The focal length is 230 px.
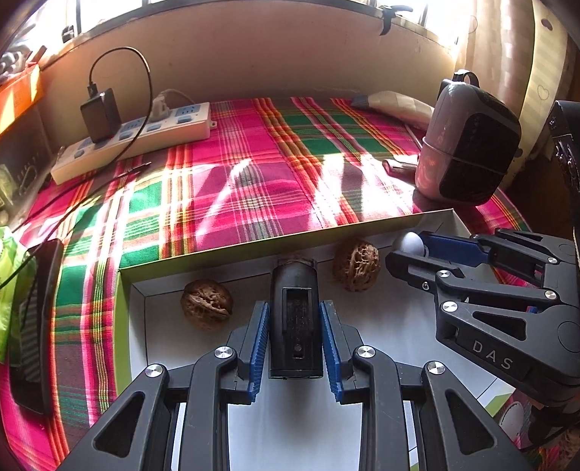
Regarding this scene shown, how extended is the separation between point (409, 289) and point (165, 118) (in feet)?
1.082

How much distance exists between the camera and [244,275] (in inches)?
5.50

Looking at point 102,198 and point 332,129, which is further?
point 332,129

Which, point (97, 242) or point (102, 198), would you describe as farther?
point (102, 198)

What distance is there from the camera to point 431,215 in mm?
156

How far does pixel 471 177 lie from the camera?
174 mm

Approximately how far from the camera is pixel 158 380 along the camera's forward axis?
0.056 meters

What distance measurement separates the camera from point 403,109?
322 mm

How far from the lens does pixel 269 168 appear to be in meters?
0.220

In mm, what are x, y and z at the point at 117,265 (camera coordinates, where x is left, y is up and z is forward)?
(133, -21, 142)

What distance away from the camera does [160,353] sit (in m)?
0.109

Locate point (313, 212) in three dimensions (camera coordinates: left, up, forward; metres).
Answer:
(-0.019, 0.018, 0.188)

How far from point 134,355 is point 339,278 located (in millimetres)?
129

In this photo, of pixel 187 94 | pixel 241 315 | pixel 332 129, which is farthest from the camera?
pixel 187 94

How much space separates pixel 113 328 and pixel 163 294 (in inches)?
1.85

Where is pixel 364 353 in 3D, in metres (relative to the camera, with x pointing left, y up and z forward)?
(-0.027, -0.042, 0.073)

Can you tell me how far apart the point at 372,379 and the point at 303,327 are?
0.049 m

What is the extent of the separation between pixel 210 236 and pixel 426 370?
15.5cm

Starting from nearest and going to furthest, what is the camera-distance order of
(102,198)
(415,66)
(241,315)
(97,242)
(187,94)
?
(241,315)
(97,242)
(102,198)
(187,94)
(415,66)

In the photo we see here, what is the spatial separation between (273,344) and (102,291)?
13.5cm

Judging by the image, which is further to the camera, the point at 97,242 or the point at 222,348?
the point at 97,242

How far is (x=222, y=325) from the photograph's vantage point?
12.4 centimetres

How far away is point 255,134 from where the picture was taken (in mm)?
267
